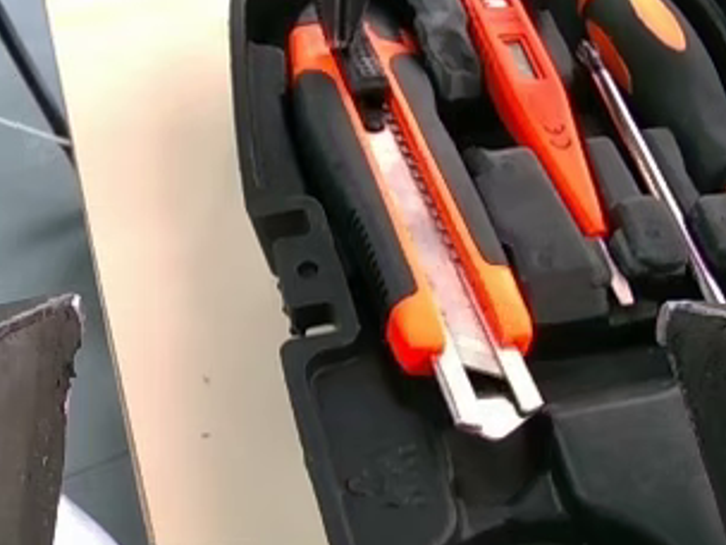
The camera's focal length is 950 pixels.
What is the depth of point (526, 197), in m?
0.22
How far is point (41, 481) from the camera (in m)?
0.09
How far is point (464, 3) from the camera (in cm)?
26.6
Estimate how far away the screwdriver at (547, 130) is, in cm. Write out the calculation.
Real size ≈ 1.5 cm
Edges: (519, 142), (575, 120)
Size in pixels = √((575 - 519)² + (142 - 120)²) = 60 px
Depth = focal length × real size / size in pixels = 950 × 1.5 / 60 = 23.8 cm
